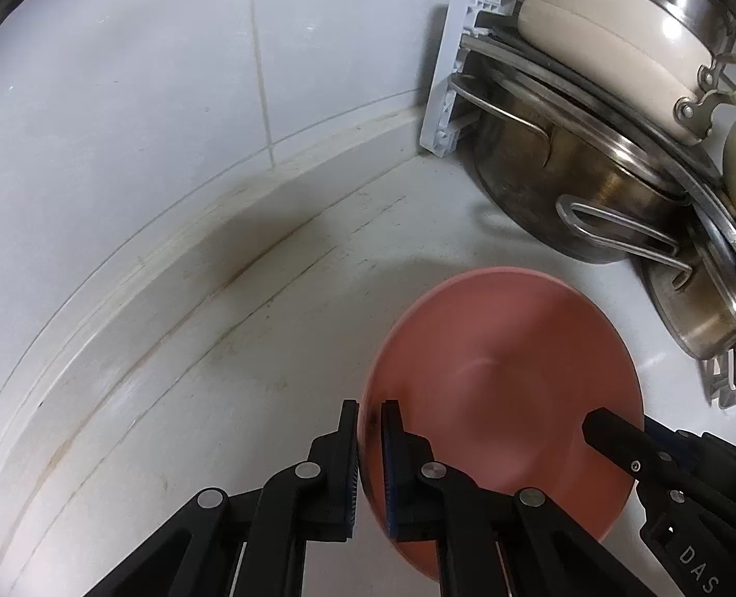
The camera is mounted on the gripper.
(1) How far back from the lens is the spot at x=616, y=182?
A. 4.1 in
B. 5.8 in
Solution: B. 5.8 in
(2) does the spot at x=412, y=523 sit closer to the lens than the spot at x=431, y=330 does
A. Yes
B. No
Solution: A. Yes
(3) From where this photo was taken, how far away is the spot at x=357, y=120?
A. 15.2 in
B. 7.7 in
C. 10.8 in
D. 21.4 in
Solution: B. 7.7 in
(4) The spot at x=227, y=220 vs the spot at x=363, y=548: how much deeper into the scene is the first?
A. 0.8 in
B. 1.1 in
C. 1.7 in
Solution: C. 1.7 in
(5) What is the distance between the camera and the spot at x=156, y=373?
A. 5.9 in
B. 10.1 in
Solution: A. 5.9 in
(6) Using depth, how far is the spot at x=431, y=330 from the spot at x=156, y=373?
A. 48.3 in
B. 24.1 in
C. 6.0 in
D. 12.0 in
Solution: C. 6.0 in
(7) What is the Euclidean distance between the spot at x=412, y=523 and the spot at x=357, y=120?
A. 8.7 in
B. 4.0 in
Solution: A. 8.7 in
